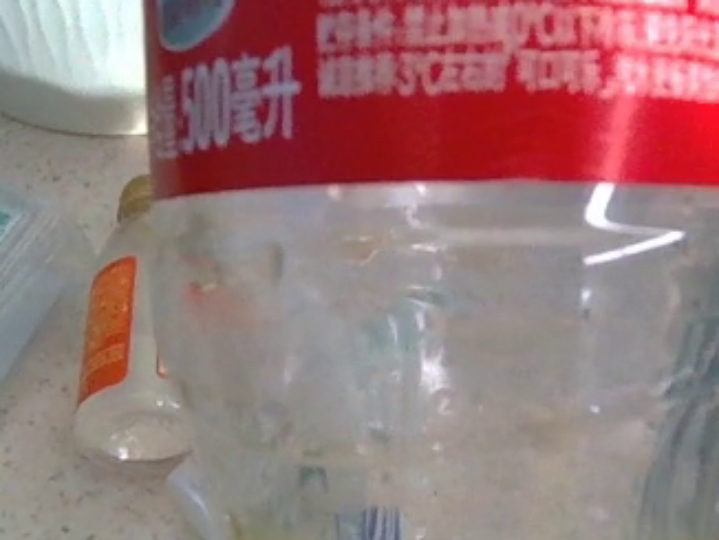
Query: Checking: how far is point (345, 521) from my camera right now? Report lengths in metres.
Result: 0.058 metres.
Query: Who's farther from the camera here, point (133, 525) or point (27, 166)?
Result: Point (27, 166).
Query: How far away does point (45, 16) sit from the point where this was shot? Report lengths in metres.
Result: 0.476 metres.
Query: Seen from the camera, which is farther off, point (402, 373) or point (124, 155)?
Result: Point (124, 155).
Query: Depth to point (9, 159), please. Report lengths in metres.
Result: 0.525 metres.
